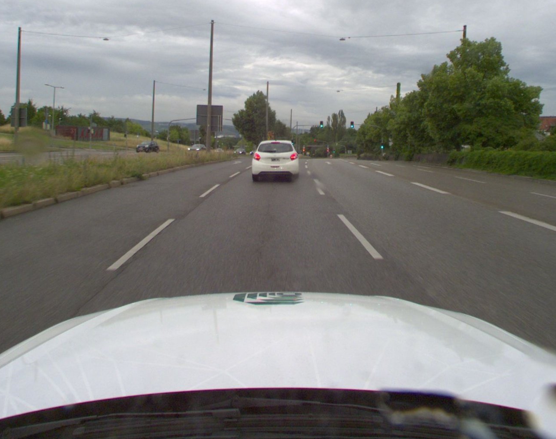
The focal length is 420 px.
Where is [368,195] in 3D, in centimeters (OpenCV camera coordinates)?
(226, -63, 1077)

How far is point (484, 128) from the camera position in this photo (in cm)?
2732

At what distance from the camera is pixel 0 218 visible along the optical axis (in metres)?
7.85

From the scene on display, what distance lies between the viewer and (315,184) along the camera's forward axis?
44.0 feet

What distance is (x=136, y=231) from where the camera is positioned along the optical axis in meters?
6.76

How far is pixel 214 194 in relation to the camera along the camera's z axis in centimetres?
1099

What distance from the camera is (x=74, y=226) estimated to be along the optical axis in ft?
23.5

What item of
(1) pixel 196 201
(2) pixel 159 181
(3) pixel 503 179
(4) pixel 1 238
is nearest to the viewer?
(4) pixel 1 238

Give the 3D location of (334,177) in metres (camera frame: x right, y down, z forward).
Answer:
(2.10, -1.59, 15.92)

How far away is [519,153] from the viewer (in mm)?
20890

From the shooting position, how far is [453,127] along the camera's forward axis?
3113cm

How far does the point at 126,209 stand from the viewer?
28.9ft

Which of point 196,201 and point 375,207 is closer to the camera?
point 375,207

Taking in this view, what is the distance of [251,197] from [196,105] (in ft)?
89.4

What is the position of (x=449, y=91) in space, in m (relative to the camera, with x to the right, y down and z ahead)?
(12.67, -9.33, 30.21)

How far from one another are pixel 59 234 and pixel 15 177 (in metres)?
4.82

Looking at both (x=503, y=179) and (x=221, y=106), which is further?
(x=221, y=106)

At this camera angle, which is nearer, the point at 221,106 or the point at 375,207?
the point at 375,207

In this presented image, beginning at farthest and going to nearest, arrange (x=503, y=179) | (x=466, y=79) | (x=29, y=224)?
(x=466, y=79)
(x=503, y=179)
(x=29, y=224)

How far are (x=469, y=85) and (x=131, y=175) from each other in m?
25.0

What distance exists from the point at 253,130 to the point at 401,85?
23.4 metres

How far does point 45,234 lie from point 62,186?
4461 millimetres

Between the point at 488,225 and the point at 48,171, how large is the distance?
10.00 m
